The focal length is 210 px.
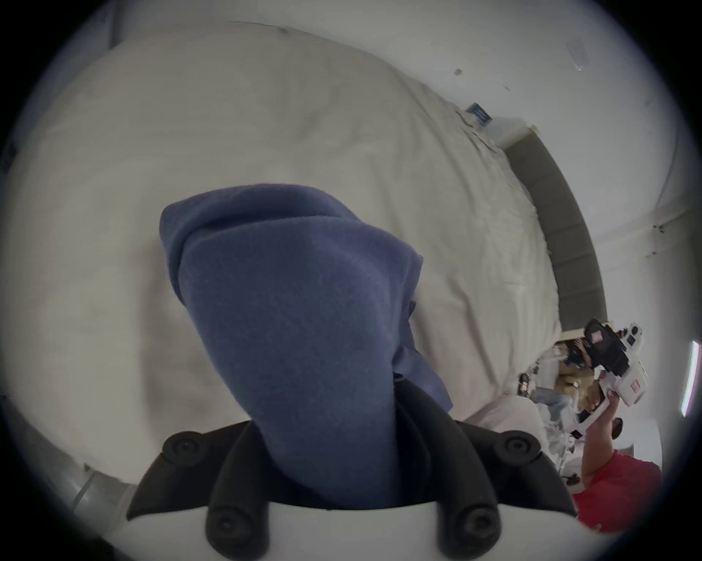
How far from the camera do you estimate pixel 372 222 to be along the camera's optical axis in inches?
8.86

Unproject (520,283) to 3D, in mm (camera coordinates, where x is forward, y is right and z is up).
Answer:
(455, 472, -7)

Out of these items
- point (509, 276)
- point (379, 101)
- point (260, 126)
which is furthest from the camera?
point (509, 276)

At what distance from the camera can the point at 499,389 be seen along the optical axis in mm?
308

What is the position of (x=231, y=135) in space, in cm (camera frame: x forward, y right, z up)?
(16.3, -12.8, 15.7)

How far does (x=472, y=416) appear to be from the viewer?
25.1 cm

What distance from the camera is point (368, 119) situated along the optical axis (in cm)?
27.9

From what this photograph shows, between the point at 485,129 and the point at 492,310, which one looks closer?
the point at 492,310

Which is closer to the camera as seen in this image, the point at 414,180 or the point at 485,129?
the point at 414,180

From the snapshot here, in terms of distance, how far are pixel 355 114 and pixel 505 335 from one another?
500 mm

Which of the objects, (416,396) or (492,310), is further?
(492,310)

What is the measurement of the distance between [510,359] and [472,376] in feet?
0.613

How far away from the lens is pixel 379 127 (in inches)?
11.28

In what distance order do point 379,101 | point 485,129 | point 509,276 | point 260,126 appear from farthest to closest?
point 485,129
point 509,276
point 379,101
point 260,126

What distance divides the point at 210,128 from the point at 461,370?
17.43 inches

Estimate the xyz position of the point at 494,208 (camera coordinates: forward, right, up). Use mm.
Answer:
(468, 399, 204)

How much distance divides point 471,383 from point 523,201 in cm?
93.6

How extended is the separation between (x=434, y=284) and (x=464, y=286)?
78 millimetres

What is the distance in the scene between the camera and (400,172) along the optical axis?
0.275 meters

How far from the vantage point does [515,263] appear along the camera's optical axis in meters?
0.462

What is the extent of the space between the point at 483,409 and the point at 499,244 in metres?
0.375

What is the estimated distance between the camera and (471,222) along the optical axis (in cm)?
35.6

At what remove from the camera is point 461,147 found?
1.601 feet
